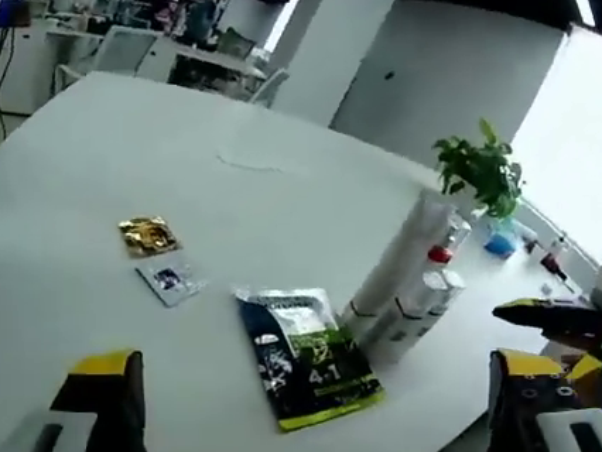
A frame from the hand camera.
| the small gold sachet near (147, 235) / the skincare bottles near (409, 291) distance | 0.297 m |
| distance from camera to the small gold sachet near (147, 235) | 0.326 m |
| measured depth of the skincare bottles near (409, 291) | 0.265 m |
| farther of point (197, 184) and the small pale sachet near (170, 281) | point (197, 184) |
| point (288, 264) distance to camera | 0.393 m |
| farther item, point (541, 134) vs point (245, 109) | point (541, 134) |
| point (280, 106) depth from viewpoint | 2.898 m |
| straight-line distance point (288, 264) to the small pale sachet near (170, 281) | 0.160 m |
